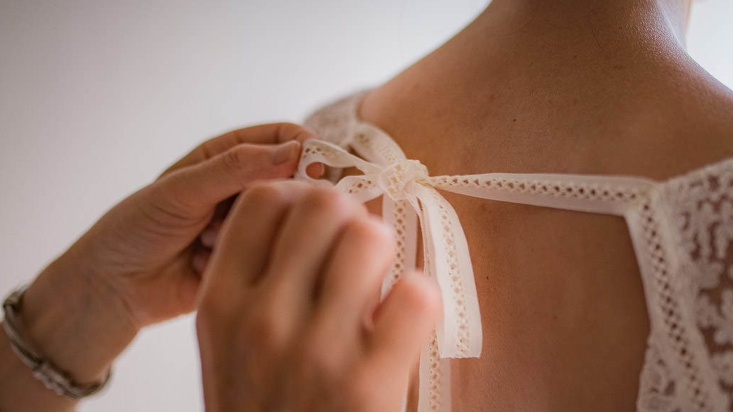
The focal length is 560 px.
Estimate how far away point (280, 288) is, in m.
0.138
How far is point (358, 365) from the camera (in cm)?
13.7
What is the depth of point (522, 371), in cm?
18.7
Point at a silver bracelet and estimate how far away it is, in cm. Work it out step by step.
Pixel: (38, 361)
Endpoints: (2, 302), (80, 397)
Span in pixels = √((80 - 2)² + (397 - 302)²) = 123 px
Physical span ≈ 5.8 cm
Depth = focal length × physical span / span in pixels = 560 × 5.8 / 123 = 26.4 cm
